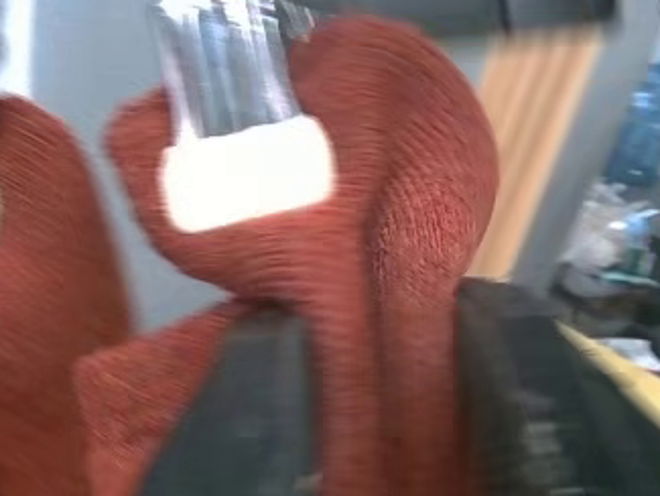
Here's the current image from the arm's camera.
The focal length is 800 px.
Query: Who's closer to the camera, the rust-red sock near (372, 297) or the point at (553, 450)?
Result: The point at (553, 450)
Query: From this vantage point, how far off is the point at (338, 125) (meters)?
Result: 0.098 meters
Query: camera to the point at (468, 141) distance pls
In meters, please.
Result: 0.100 meters
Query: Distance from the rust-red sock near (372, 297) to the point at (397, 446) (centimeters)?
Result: 1.8 centimeters
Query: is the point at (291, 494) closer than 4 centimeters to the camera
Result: No
